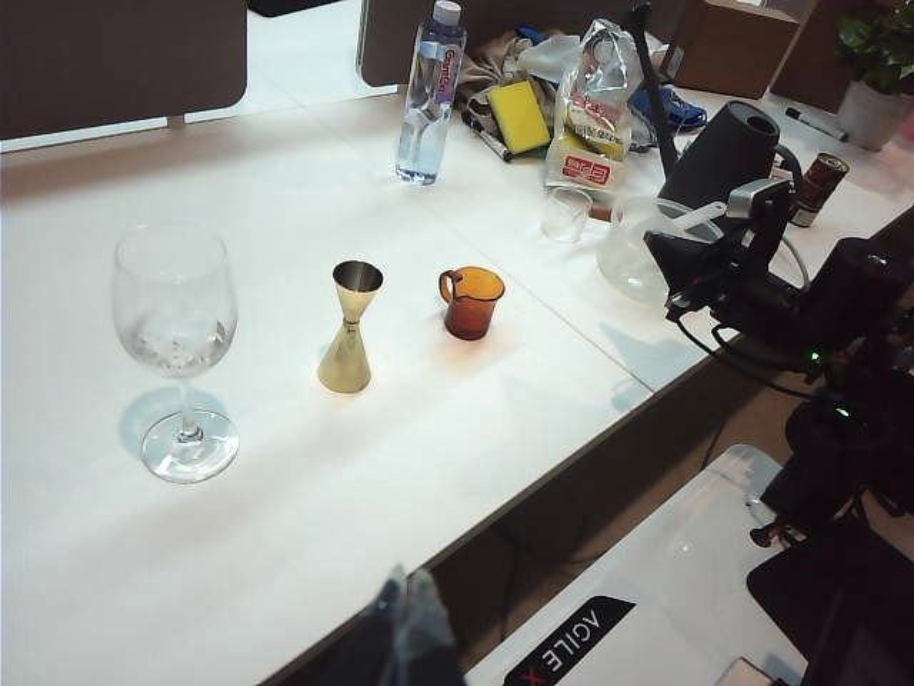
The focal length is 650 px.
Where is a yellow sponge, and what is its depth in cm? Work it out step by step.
Location: (516, 107)
Endpoints: (506, 85), (531, 149)
Span in pixels = √((531 − 506)² + (149 − 85)²) = 69 px
Actual span ≈ 10.7 cm
Distance from the camera = focal length × actual span ÷ span in pixels = 650 × 10.7 ÷ 69 = 100.8 cm
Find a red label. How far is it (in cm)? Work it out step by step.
Location: (576, 167)
Endpoints: (564, 164), (609, 176)
Span in pixels = √((609 − 564)² + (176 − 164)²) = 47 px
Actual span ≈ 7.0 cm
Distance from the camera = focal length × actual span ÷ span in pixels = 650 × 7.0 ÷ 47 = 96.8 cm
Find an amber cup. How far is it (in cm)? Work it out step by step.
Location: (471, 289)
Endpoints: (471, 266), (471, 339)
Span in pixels = 339 − 266 = 73 px
Actual span ≈ 8.0 cm
Distance from the camera = focal length × actual span ÷ span in pixels = 650 × 8.0 ÷ 73 = 71.2 cm
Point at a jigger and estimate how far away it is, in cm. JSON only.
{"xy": [344, 370], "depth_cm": 61.8}
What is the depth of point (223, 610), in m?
0.460
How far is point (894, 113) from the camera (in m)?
1.418
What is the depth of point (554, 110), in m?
1.033
